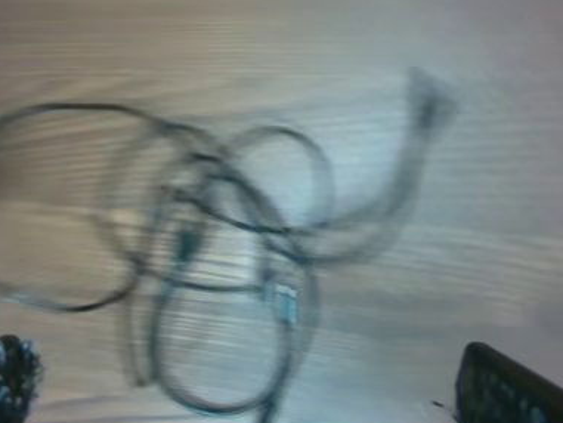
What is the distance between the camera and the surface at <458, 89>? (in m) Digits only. 0.385
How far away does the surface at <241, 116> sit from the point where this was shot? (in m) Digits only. 0.407
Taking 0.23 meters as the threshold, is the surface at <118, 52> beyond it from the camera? Yes
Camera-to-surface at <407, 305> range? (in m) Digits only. 0.390
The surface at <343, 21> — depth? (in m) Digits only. 0.397
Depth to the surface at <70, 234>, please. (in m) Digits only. 0.427
